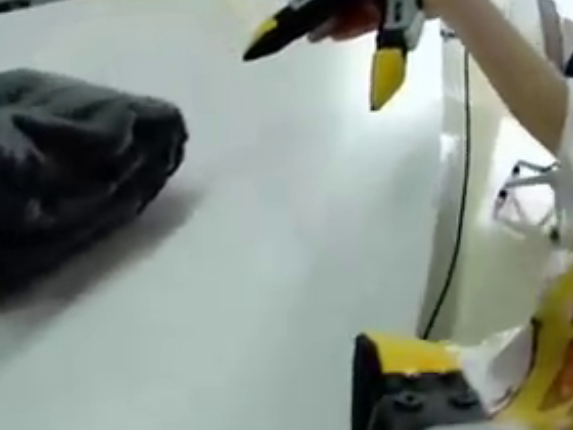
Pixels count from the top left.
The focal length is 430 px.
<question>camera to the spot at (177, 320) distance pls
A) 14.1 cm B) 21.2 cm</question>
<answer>B) 21.2 cm</answer>
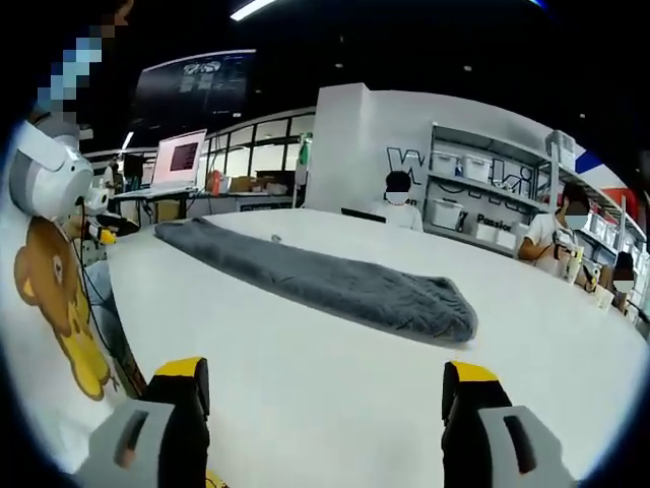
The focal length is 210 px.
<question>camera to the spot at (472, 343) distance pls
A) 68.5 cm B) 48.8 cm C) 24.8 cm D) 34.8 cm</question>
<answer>C) 24.8 cm</answer>
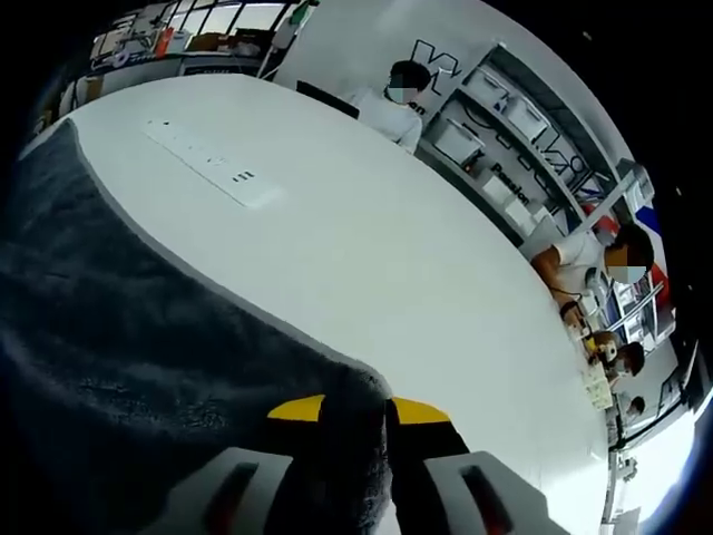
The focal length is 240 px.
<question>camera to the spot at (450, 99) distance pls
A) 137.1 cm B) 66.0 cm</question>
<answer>A) 137.1 cm</answer>
